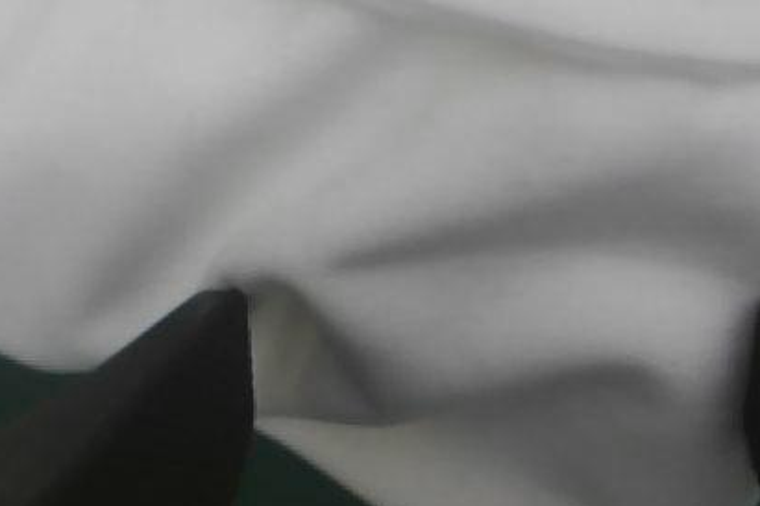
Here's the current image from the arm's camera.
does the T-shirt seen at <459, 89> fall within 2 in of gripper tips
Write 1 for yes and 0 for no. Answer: 1
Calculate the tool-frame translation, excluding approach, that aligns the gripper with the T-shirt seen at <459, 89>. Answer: left: 0.2 in; up: 1.4 in
